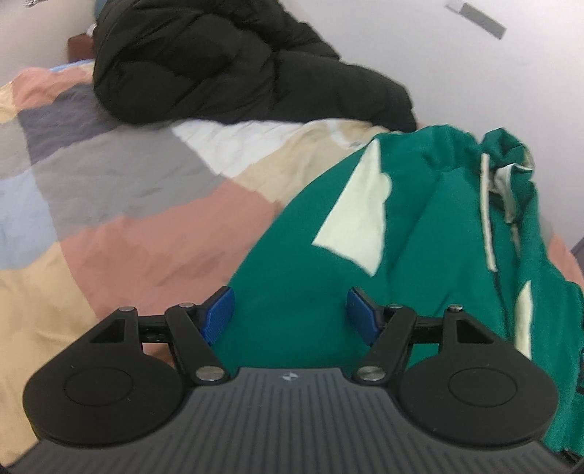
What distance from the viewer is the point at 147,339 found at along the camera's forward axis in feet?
0.289

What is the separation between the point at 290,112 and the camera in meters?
0.407

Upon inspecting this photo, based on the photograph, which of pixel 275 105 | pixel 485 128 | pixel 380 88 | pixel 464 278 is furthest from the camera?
pixel 485 128

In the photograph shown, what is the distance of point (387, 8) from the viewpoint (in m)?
1.117

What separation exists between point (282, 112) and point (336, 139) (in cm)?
9.5

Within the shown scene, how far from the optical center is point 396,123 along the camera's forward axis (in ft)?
1.674

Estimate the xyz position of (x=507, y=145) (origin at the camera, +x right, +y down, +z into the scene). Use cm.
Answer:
(47.0, -18.9, 44.4)

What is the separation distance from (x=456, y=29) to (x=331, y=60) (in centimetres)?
127.1

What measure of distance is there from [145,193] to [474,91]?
1657 mm

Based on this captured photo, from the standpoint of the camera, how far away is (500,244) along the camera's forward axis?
1.210ft

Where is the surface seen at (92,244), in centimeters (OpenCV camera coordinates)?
(-16.1, 1.1, 17.4)

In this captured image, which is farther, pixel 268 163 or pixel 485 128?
pixel 485 128

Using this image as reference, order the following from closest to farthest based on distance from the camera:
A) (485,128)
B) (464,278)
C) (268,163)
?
(464,278) → (268,163) → (485,128)

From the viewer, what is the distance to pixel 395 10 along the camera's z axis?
43.42 inches

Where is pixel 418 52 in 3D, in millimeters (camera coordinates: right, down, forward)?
(713, -1020, 1198)

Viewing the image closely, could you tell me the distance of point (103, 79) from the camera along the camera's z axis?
0.810 ft

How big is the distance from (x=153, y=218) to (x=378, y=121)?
44.0 centimetres

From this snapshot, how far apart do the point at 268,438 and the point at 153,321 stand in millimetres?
70

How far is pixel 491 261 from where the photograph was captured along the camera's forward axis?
32.2cm

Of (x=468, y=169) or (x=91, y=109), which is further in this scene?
(x=468, y=169)

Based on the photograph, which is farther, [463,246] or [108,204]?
[463,246]

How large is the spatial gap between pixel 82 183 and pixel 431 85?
1663 millimetres

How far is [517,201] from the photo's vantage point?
0.406 meters
